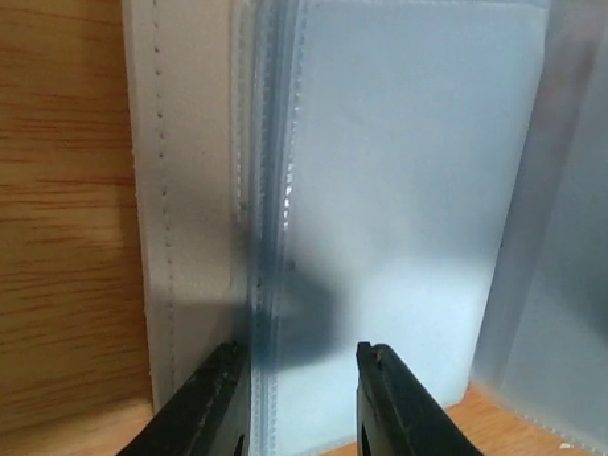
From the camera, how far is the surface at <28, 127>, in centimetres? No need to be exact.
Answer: Close to 7 cm.
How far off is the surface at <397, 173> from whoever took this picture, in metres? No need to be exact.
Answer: It's about 0.09 m away.
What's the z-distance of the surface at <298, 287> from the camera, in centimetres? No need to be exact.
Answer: It's roughly 9 cm from the lens.
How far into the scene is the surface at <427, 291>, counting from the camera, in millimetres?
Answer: Maybe 110 mm.
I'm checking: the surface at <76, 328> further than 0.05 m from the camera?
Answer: yes
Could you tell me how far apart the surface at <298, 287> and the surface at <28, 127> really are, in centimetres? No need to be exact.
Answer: It's about 5 cm.
